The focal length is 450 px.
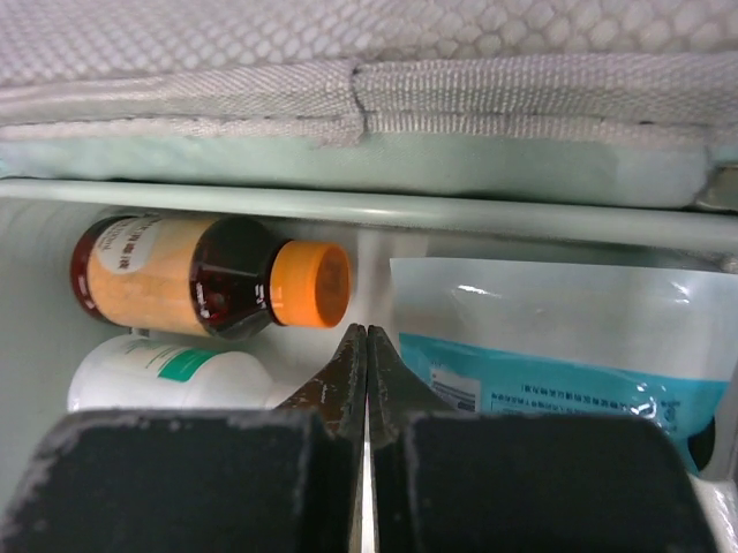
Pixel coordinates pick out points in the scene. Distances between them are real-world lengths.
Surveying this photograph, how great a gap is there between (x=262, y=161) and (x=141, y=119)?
0.027 m

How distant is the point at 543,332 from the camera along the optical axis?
4.96 inches

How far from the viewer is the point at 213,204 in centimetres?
9.9

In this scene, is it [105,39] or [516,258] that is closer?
[105,39]

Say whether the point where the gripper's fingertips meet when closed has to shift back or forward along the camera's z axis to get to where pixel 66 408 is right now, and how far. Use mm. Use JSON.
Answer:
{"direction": "forward", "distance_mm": 29}

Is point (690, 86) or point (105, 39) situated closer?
point (690, 86)

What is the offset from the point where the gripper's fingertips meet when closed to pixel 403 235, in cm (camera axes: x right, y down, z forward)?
(1.2, -3.5, 0.8)

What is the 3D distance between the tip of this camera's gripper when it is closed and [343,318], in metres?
0.022

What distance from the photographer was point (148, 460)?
3.2cm

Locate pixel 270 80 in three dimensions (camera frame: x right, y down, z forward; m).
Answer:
(-0.017, -0.034, 0.076)

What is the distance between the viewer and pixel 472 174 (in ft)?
0.245

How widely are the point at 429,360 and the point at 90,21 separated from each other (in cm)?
12.5

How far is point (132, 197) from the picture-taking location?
108 mm

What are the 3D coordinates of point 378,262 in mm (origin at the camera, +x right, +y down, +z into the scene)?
(2, -7, 161)

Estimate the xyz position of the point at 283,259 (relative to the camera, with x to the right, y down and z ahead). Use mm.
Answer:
(-29, -7, 144)

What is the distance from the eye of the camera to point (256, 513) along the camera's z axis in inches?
1.19

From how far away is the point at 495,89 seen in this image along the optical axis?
6.2 centimetres

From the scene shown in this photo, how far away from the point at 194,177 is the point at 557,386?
0.107 metres

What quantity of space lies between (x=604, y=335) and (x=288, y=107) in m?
0.097

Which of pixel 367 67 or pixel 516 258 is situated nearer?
pixel 367 67

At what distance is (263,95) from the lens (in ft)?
0.251

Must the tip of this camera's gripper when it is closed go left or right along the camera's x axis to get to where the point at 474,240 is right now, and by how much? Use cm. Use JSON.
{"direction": "right", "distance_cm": 3.4}

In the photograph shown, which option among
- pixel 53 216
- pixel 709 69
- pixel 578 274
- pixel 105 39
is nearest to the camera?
pixel 709 69

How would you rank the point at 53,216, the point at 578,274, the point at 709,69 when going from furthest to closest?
the point at 53,216
the point at 578,274
the point at 709,69

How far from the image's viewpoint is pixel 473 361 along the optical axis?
0.136 meters

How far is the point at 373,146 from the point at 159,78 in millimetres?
46
